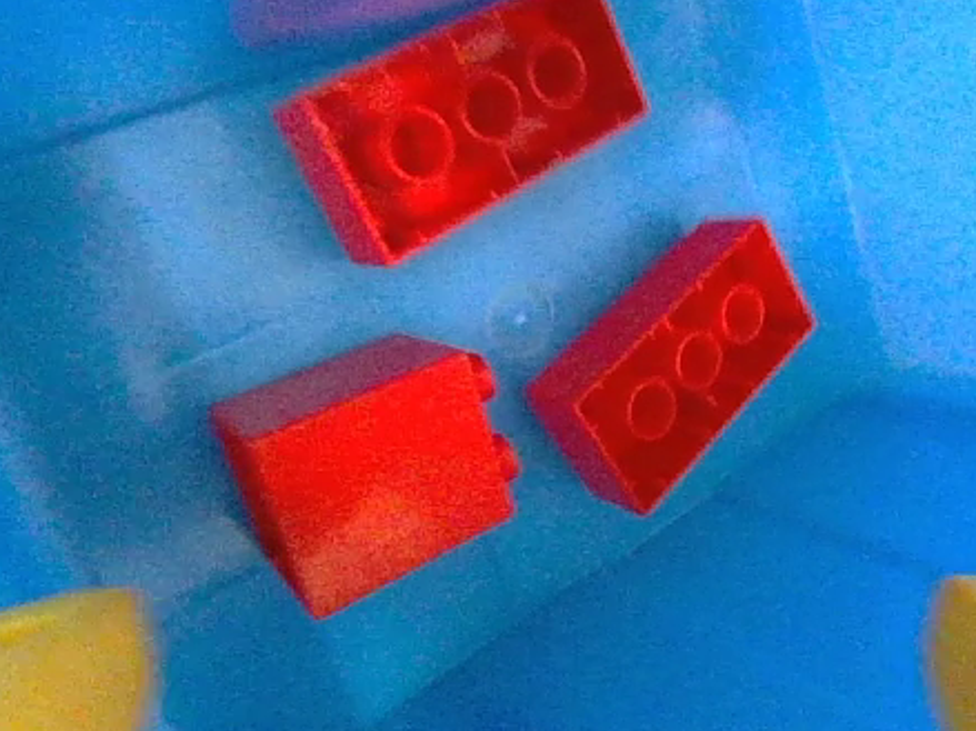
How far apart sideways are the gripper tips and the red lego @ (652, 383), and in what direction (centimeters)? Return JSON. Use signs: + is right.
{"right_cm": 2.5}
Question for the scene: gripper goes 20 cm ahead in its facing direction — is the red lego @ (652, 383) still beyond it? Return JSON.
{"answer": false}
